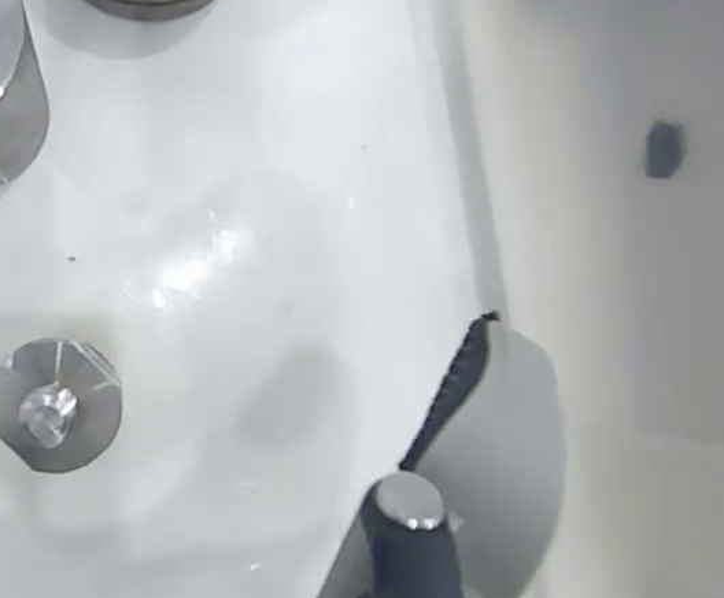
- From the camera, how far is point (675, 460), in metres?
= 0.147
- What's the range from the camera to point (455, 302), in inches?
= 7.2
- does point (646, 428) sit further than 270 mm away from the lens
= No.
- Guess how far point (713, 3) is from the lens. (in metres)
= 0.121
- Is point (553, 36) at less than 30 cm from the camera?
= Yes.
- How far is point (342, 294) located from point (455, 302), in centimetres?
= 3.0
